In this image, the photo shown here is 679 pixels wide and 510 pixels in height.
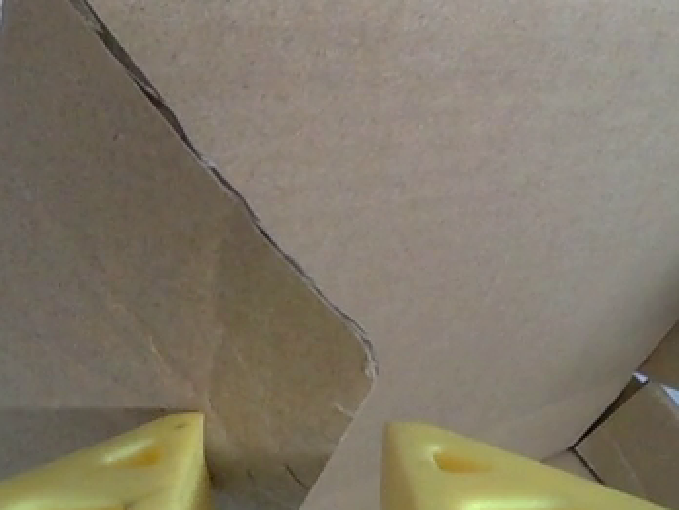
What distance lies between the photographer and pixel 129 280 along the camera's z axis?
0.280 feet

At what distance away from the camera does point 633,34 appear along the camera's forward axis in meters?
0.139

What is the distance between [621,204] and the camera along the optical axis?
0.190 metres

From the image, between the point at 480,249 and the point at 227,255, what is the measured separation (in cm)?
9.7

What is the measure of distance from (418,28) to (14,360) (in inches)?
2.76

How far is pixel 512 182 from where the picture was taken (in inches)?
6.00

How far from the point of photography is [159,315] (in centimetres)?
8.6

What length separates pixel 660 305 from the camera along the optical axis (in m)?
0.273

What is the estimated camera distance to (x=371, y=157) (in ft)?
0.397

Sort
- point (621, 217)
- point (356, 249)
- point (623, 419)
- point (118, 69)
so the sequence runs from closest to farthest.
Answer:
1. point (118, 69)
2. point (356, 249)
3. point (621, 217)
4. point (623, 419)

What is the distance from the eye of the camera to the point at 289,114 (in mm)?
103

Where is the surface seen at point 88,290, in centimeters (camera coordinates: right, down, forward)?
(-2.9, 0.4, 8.9)

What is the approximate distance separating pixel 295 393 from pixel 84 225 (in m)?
0.029

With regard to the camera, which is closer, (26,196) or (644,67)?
(26,196)

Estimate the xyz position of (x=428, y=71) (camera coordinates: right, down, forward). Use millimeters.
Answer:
(13, -27, 113)

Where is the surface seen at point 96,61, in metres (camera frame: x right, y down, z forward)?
(-0.024, -0.019, 0.072)

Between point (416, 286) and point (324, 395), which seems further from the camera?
point (416, 286)

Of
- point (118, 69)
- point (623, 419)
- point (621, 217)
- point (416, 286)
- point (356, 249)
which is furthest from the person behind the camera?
point (623, 419)

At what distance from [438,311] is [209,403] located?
0.314 ft

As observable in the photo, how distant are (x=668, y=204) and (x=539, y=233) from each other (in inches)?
2.06

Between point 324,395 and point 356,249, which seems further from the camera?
point 356,249

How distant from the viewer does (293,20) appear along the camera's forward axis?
9.1cm
